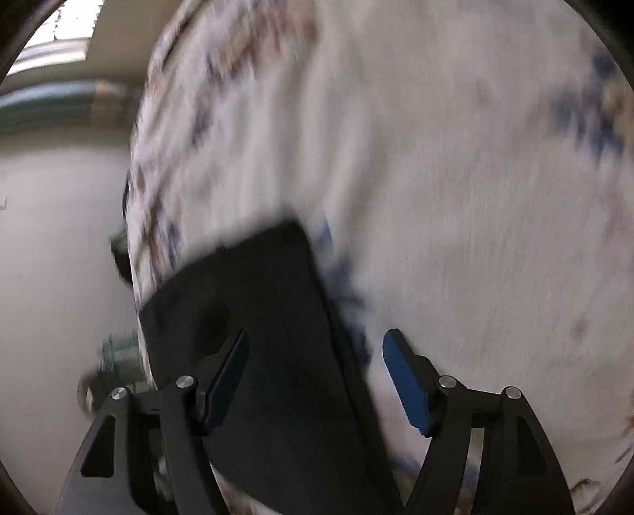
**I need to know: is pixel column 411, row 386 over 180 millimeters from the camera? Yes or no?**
No.

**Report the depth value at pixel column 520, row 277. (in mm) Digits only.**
81

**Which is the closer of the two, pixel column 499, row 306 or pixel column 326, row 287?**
pixel column 499, row 306

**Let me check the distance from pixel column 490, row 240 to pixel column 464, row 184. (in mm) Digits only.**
28

